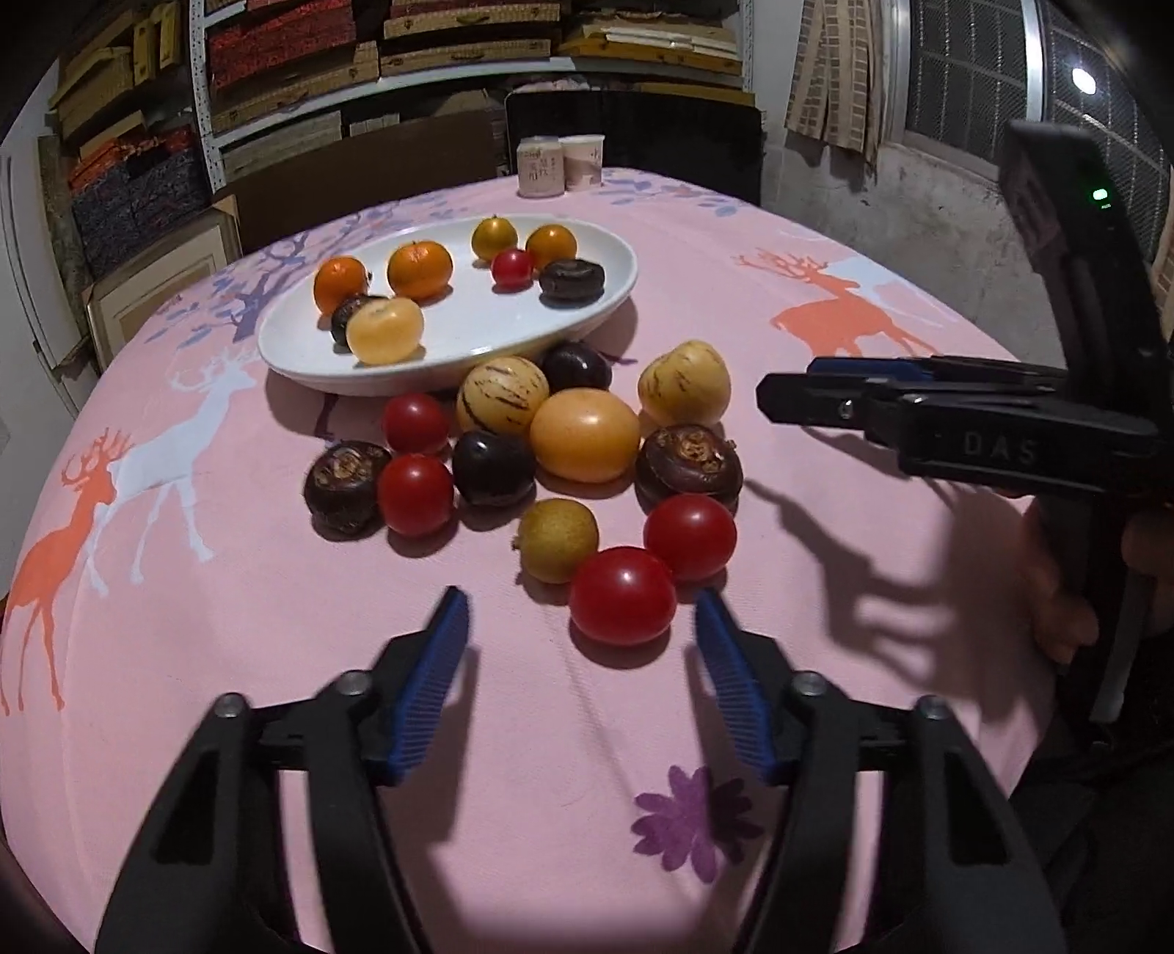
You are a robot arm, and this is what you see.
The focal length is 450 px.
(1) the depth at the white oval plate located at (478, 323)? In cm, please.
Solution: Approx. 26.4 cm
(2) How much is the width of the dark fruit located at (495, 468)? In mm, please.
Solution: Approx. 31 mm
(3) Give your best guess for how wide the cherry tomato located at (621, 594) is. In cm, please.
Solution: Approx. 3.0 cm
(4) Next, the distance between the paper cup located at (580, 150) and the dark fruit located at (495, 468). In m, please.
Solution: Approx. 0.590 m
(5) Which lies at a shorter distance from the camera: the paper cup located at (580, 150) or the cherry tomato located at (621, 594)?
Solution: The cherry tomato
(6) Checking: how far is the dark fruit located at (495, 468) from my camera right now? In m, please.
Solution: Approx. 0.161 m
